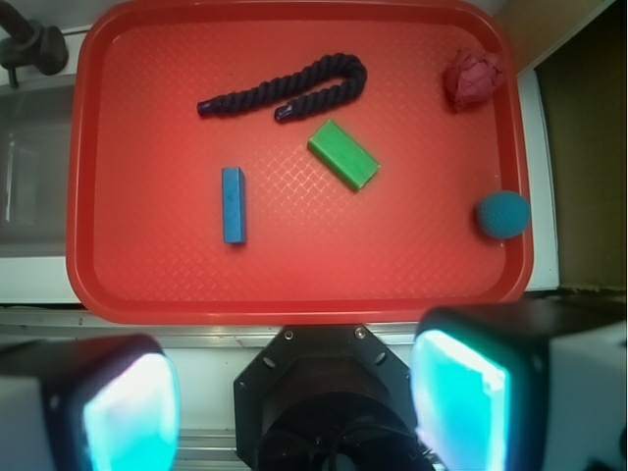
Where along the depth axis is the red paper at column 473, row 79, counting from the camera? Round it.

27 centimetres

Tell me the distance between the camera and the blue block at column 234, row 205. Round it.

27 centimetres

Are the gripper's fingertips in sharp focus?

No, they're blurry and glowing

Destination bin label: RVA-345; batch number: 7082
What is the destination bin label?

The destination bin label is RVA-345.

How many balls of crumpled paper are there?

One

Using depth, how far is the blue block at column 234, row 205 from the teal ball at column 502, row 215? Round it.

22 centimetres

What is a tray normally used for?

Carrying or holding items

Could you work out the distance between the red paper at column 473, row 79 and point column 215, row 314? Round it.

30 centimetres

